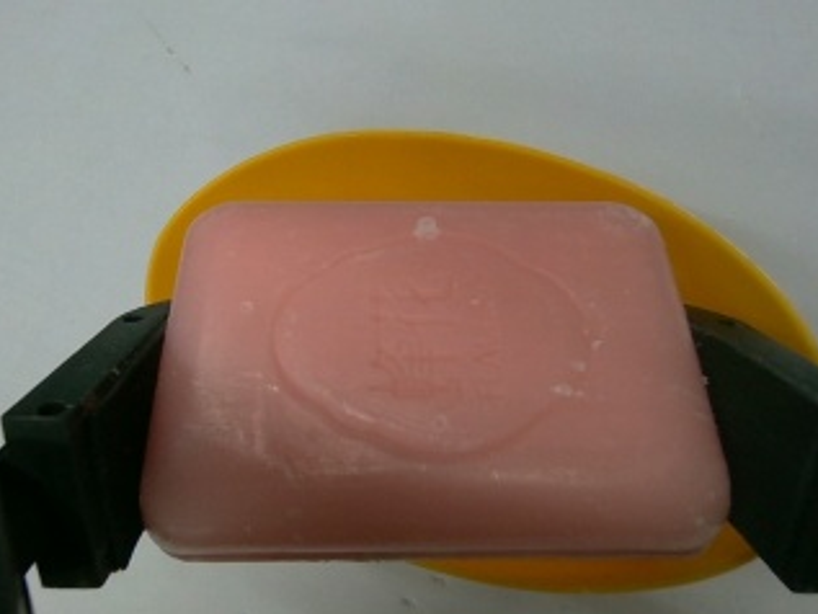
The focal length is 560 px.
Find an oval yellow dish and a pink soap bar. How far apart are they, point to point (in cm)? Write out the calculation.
Oval yellow dish: at (365, 163), depth ≈ 11.9 cm
Pink soap bar: at (432, 401), depth ≈ 7.3 cm
Gap across the image ≈ 4.4 cm
Depth gap = 11.9 − 7.3 = 4.6 cm
Total distance = √(gap across the image² + depth gap²) = √(4.4² + 4.6²) = 6.4 cm
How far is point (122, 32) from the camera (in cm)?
23.1
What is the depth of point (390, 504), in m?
0.068
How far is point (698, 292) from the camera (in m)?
0.084
